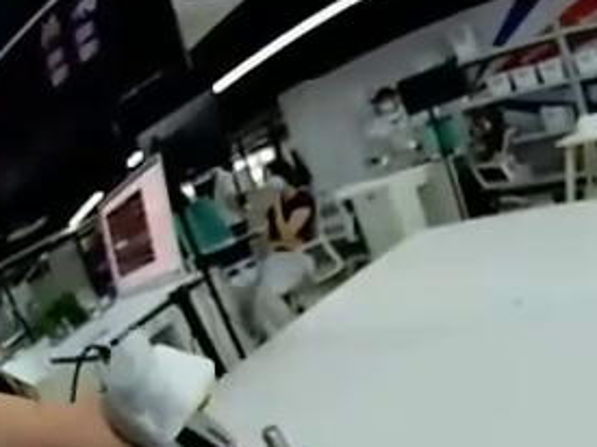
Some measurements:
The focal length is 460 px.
How far into the scene is the spot at pixel (x=187, y=59), counting from the camera in inches? Return JSON.
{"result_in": 29.4}

How far into the scene is the spot at pixel (x=378, y=313), counting from the camera in inches? Return JSON.
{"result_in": 31.3}

How far into the scene is the spot at pixel (x=179, y=426), counting from the camera in inches? Return JSON.
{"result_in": 12.0}

How far into the scene is the spot at pixel (x=430, y=252), counting from the camera in inches? Return JSON.
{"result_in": 42.1}

How far into the scene is the spot at pixel (x=174, y=406), counting from the camera in inches? Return JSON.
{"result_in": 11.8}

